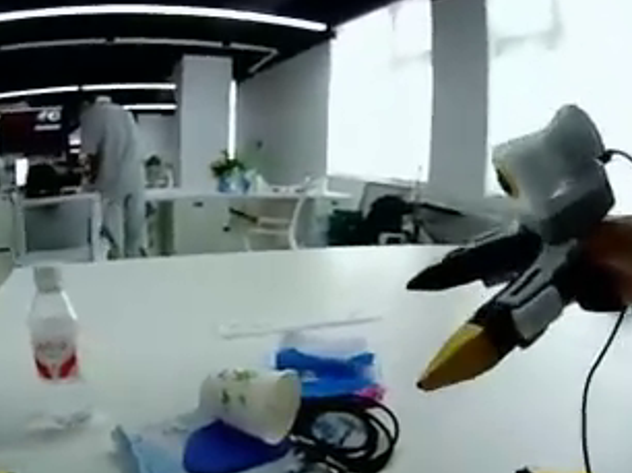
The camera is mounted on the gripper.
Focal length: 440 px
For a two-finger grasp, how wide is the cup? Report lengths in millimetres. Close to 58 millimeters.
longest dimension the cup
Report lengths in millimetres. I'd say 97 millimeters.
